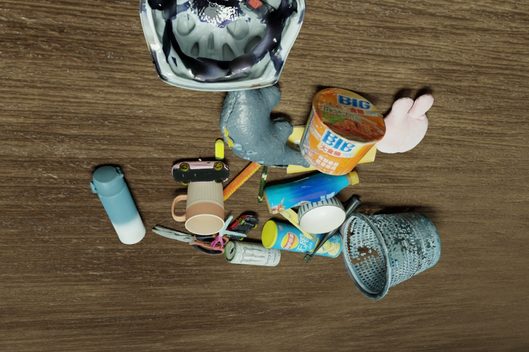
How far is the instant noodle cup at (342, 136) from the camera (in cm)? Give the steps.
Edge pixels: (355, 92), (332, 175)
Physical size across the view ≈ 16.6 cm
Apparent size = √((355 - 332)² + (175 - 92)²) = 86 px
Focal length ≈ 500 px
Distance = focal length × physical size / apparent size = 500 × 16.6 / 86 = 96.5 cm
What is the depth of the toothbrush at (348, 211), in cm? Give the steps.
Edge pixels: (359, 196), (305, 261)
Physical size across the view ≈ 21.6 cm
Apparent size = √((359 - 305)² + (261 - 196)²) = 85 px
Distance = focal length × physical size / apparent size = 500 × 21.6 / 85 = 127.1 cm
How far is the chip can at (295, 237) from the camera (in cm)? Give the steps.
Edge pixels: (261, 232), (342, 244)
Physical size across the view ≈ 21.2 cm
Apparent size = √((342 - 261)² + (244 - 232)²) = 82 px
Distance = focal length × physical size / apparent size = 500 × 21.2 / 82 = 129.3 cm
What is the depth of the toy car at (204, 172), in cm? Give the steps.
Edge pixels: (171, 171), (229, 170)
Physical size across the view ≈ 12.3 cm
Apparent size = √((229 - 171)² + (171 - 170)²) = 58 px
Distance = focal length × physical size / apparent size = 500 × 12.3 / 58 = 106.0 cm
